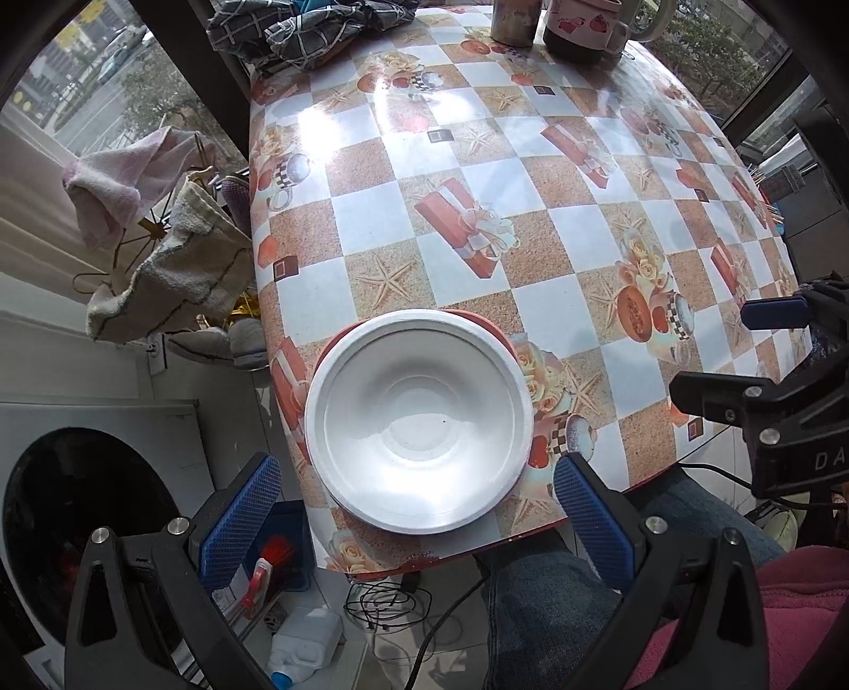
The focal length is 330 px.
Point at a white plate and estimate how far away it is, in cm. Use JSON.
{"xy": [419, 415], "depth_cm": 21.4}
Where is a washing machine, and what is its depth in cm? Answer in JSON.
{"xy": [152, 473], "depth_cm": 48.2}
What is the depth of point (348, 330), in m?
0.244
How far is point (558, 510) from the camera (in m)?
0.223
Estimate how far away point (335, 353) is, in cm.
17.7
